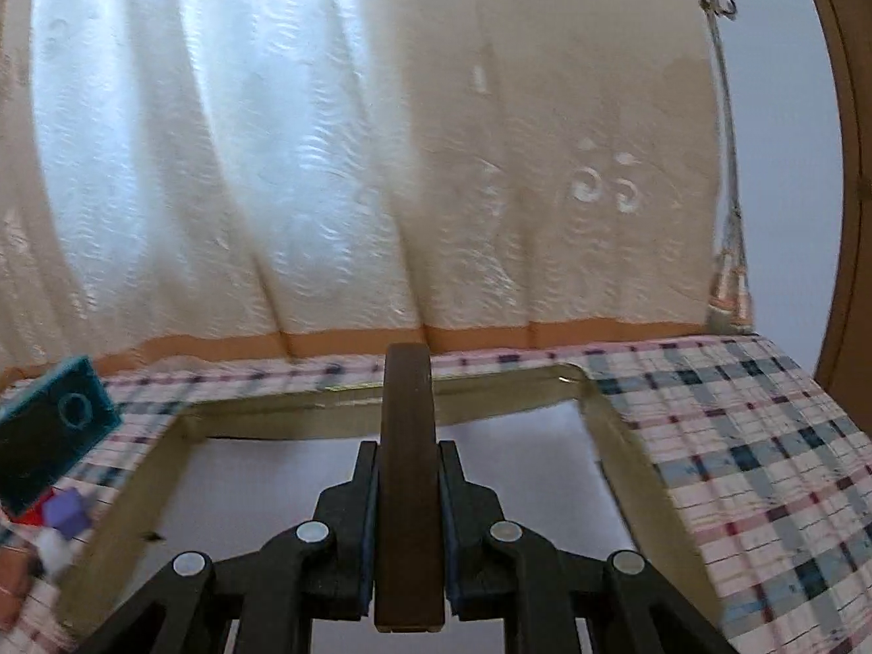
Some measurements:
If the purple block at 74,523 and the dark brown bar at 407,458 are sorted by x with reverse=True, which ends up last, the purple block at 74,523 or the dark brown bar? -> the purple block
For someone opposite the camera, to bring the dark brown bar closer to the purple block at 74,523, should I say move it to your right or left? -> right
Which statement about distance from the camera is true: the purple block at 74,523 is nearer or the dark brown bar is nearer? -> the dark brown bar is nearer
